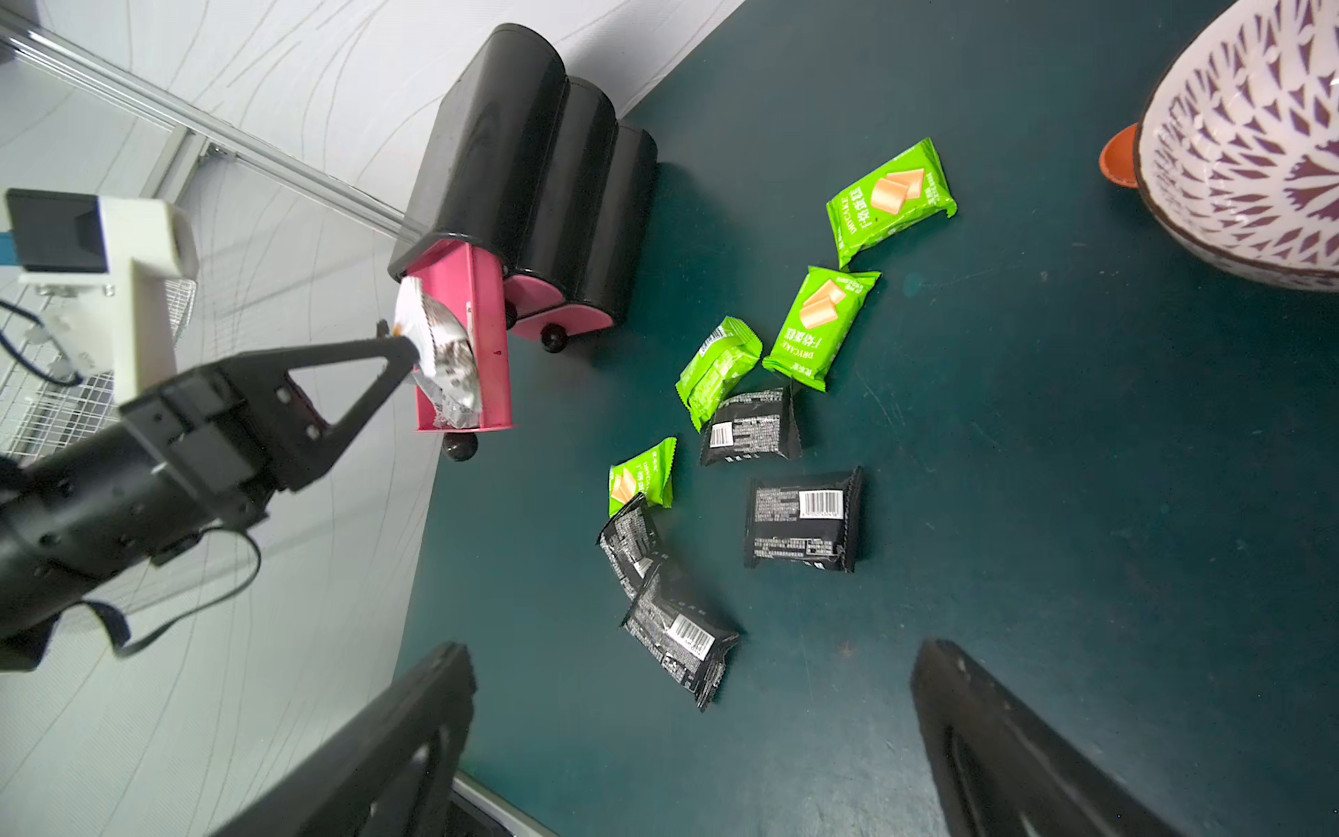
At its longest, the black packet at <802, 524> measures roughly 72 mm.
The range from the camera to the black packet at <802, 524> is 280 mm.
